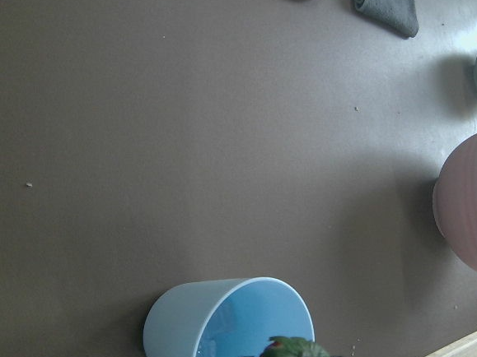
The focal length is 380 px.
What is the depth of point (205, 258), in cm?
27.1
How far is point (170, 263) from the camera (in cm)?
25.4
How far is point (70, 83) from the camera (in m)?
0.23
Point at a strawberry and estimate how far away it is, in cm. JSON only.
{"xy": [296, 355], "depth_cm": 13.3}
